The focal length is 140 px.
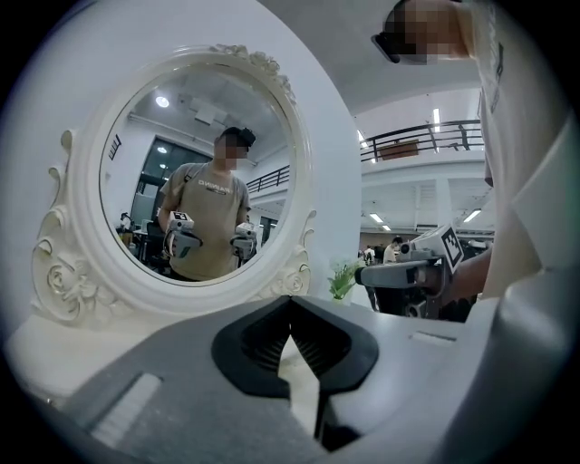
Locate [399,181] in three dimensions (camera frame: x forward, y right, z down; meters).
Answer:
(2.165, 2.134, -0.938)

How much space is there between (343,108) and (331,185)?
72.5cm

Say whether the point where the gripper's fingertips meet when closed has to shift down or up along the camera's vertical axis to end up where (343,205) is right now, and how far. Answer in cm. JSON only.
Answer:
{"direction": "up", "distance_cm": 17.4}

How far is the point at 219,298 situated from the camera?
0.234 metres

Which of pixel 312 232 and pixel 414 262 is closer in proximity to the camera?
pixel 414 262

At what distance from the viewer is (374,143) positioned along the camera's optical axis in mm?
2697

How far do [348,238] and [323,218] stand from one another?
0.296 meters

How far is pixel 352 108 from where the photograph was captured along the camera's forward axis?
8.995 feet

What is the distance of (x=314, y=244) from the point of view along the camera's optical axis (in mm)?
450

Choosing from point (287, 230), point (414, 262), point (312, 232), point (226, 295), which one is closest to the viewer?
point (414, 262)

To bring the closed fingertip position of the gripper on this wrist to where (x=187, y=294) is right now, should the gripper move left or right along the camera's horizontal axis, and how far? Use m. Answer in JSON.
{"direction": "left", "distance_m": 0.192}

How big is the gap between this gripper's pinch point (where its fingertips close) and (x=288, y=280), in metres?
0.270

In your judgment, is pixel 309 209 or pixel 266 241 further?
pixel 309 209

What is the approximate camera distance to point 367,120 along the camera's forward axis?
9.626 feet

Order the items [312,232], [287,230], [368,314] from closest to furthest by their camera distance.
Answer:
1. [368,314]
2. [287,230]
3. [312,232]

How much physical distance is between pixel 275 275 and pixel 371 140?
400.3 centimetres

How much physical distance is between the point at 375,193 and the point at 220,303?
376.7 cm

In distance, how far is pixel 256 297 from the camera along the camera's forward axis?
309 mm

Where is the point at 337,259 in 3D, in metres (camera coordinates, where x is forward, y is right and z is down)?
(0.440, 0.161, 0.101)

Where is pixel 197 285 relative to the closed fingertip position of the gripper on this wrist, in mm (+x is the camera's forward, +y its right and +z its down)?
(116, -188, 57)

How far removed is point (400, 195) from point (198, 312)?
409.4 centimetres

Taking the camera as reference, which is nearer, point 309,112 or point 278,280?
point 278,280

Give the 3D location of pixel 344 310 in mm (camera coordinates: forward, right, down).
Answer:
(75, 35, 51)

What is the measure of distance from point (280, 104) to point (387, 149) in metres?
3.469

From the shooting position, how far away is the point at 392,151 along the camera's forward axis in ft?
7.911

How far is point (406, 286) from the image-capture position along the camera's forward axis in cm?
14.0

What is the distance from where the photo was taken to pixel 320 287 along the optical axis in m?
0.481
